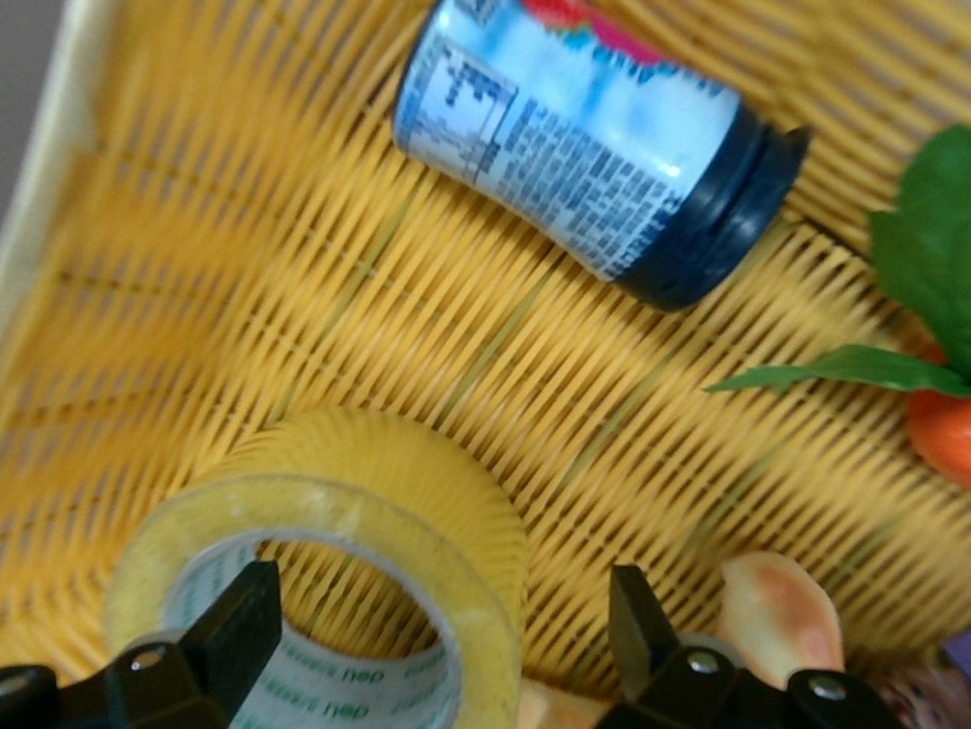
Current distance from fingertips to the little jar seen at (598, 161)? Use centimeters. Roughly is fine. 12 centimeters
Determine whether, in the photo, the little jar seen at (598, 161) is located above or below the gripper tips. Above
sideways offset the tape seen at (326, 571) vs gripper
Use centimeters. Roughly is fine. Left 4 centimeters
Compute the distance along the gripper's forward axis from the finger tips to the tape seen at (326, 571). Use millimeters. 37 millimeters
